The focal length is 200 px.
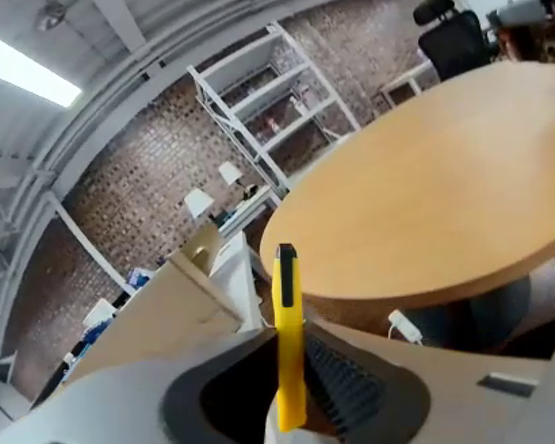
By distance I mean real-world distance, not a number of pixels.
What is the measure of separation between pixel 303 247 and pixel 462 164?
30.7 cm

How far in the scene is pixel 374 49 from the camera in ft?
7.678

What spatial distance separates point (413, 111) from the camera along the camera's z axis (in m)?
0.583

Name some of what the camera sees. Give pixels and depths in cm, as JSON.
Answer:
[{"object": "round table", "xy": [474, 183], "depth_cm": 19.3}, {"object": "knife", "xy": [289, 333], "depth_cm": 9.9}]

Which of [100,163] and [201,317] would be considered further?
[100,163]

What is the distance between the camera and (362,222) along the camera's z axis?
1.047 feet

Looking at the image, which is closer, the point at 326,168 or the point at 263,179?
the point at 326,168

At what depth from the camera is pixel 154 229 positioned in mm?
2125

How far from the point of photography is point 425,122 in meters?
0.442

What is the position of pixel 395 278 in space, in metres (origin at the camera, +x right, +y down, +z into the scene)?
(0.125, 0.060, 0.192)

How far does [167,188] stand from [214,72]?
1.290 m

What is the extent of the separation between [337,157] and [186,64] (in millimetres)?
2321

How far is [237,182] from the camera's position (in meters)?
1.739

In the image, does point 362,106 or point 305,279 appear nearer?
point 305,279

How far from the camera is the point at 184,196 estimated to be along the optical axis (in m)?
2.160

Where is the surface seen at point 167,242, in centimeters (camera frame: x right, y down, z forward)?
(-126.1, 23.6, 217.4)

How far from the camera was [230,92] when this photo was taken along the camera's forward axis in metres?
2.086

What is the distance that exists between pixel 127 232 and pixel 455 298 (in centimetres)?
267.5
